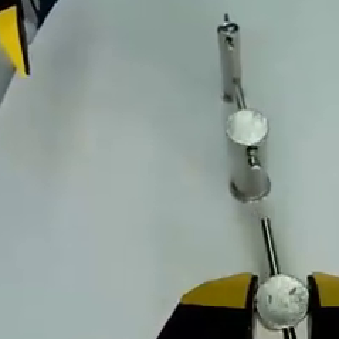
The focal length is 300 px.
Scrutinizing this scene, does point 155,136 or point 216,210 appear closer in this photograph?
point 216,210

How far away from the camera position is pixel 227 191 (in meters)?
0.19

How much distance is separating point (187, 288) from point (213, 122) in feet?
0.38

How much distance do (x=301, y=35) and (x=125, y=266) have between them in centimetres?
24.4

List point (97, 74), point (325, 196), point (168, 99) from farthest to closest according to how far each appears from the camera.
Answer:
1. point (97, 74)
2. point (168, 99)
3. point (325, 196)

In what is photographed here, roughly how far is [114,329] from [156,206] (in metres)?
0.09

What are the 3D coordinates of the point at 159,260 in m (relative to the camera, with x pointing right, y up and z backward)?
(-0.008, -0.054, -0.178)

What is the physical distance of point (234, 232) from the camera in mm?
174

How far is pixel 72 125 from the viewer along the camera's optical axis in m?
0.25

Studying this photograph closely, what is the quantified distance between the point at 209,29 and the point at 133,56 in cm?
7.7

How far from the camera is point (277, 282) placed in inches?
3.83

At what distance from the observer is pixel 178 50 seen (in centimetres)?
26.3

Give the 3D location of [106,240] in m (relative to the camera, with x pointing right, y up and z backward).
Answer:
(-0.043, -0.046, -0.192)

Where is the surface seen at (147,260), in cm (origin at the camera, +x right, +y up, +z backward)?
(-1.6, -5.5, -18.0)

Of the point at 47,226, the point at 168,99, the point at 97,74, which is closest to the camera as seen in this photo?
the point at 47,226

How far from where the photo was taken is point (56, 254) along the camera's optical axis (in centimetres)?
19.7

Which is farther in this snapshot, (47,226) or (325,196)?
(47,226)

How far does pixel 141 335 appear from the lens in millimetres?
159

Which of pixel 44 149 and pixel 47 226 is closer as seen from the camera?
pixel 47 226

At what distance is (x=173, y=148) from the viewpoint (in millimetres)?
212

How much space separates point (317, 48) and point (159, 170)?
0.17 meters

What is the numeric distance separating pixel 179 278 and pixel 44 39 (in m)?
0.33

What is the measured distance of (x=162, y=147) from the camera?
0.21 m
